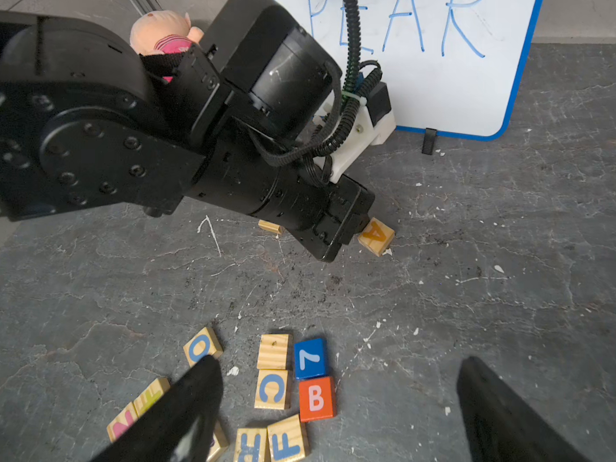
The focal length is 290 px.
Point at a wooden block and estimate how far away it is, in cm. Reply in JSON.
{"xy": [288, 432], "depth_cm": 25.2}
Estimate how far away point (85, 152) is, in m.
0.116
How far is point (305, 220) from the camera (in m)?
0.238
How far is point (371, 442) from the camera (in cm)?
24.9
